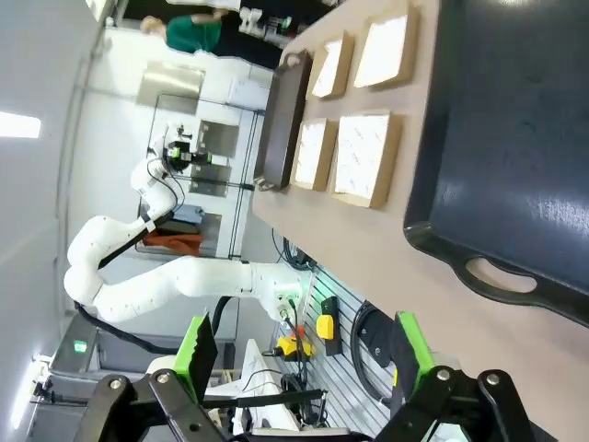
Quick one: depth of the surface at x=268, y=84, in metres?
The depth is 3.862 m.
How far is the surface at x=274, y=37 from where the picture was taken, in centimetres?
Estimated at 265.8 cm.
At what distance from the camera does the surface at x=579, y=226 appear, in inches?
I'd estimate 8.1 in.
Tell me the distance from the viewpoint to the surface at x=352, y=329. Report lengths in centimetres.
Looks like 71.7 cm.
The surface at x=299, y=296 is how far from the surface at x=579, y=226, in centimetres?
I get 84.3 cm.
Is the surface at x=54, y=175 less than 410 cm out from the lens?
yep
